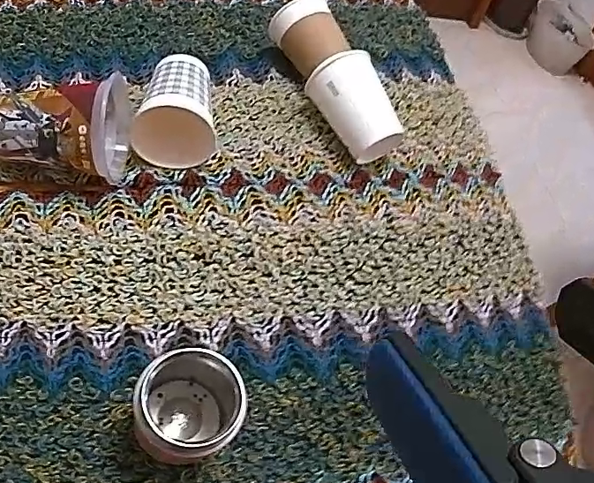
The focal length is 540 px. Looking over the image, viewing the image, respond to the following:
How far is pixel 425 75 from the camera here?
586 mm

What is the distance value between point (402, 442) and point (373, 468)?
30.9 centimetres

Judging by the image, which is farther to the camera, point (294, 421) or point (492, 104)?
point (492, 104)

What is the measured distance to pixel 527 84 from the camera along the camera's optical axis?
1707mm

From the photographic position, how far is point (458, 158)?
0.54 m

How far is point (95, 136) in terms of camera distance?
365mm

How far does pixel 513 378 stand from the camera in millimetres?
443

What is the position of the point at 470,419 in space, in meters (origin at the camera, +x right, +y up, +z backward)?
(0.033, -0.032, -0.091)

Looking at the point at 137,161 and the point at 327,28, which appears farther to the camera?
the point at 327,28

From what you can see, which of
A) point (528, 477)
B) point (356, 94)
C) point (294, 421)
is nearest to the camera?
point (528, 477)

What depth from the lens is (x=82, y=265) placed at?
39.1cm

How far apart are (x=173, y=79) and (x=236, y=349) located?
0.718ft

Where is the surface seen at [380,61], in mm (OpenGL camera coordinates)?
(100, 194, -578)

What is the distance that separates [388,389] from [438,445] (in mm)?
21

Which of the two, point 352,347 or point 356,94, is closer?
point 352,347

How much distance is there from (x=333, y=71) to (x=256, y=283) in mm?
196

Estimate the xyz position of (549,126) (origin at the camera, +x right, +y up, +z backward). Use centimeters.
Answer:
(85.6, 34.1, -163.5)

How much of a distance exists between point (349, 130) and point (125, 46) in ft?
0.79

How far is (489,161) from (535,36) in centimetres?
151.2

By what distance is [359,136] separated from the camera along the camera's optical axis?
18.28 inches

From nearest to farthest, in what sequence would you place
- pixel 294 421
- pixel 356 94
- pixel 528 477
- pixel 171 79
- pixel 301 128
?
pixel 528 477, pixel 294 421, pixel 171 79, pixel 356 94, pixel 301 128

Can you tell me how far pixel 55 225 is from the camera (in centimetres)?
40.0

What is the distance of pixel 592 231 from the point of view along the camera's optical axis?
147.6 cm
